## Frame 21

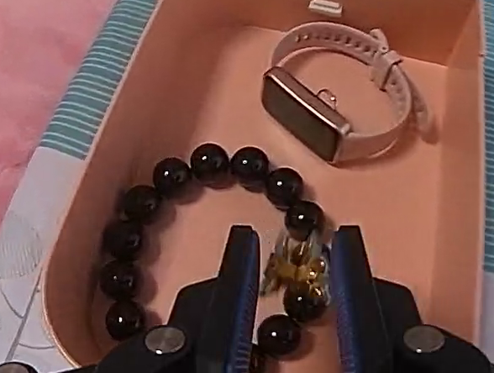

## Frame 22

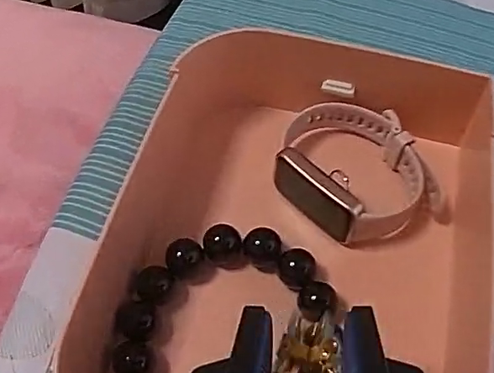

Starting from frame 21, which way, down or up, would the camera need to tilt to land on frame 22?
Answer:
up
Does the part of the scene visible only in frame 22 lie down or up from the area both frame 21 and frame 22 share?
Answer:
up
